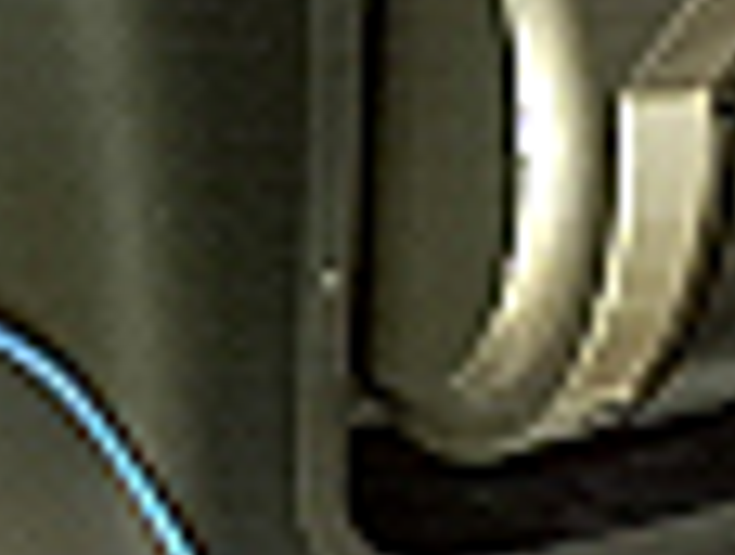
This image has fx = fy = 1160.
The spot at (483, 316) sits 7.5 in from the camera.
The spot at (58, 264) sits 8.8 in from the camera.
The spot at (522, 548) sits 10.4 in from the camera.
The spot at (354, 509) sits 9.9 in from the camera.
The spot at (638, 96) sits 6.6 in from the camera.
The spot at (161, 225) sits 9.0 in from the camera.
The spot at (303, 484) lies at roughly 9.0 in from the camera.
In the real scene, the spot at (303, 484) and the spot at (354, 509) are separated by 1.1 in, point to point.
